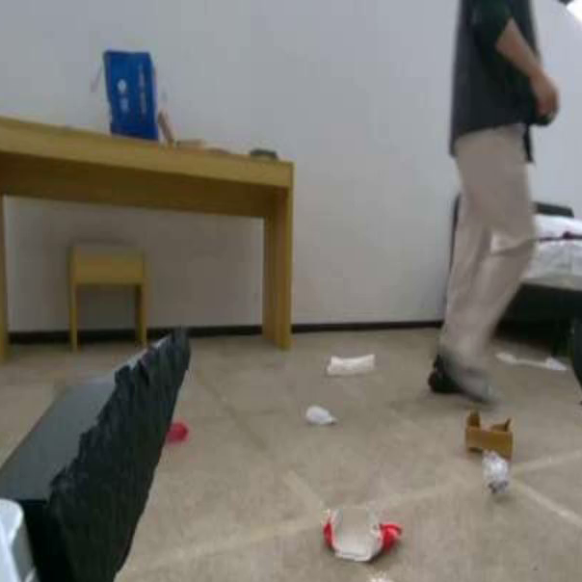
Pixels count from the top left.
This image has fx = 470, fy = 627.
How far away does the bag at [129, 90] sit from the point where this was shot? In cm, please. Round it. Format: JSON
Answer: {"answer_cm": 217}
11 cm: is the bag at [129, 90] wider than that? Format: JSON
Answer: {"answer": true}
